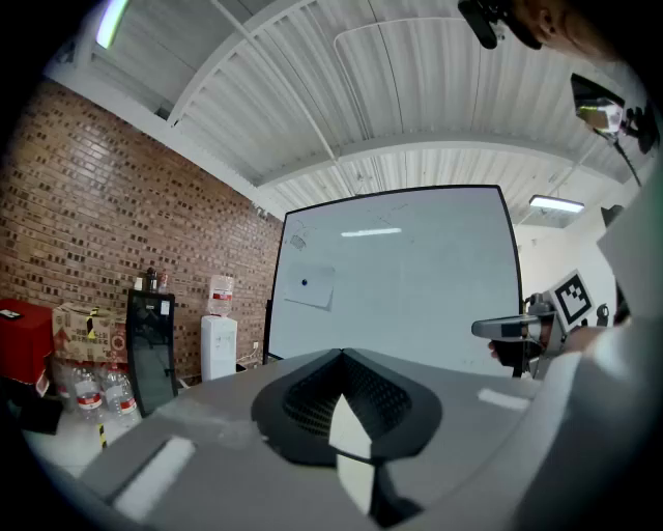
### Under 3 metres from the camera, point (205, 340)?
yes

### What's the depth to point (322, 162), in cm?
149.0 centimetres

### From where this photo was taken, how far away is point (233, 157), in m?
1.501 metres

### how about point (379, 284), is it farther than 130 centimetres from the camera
no

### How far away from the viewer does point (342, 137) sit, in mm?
1303 millimetres

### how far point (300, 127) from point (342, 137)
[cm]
42.8 centimetres

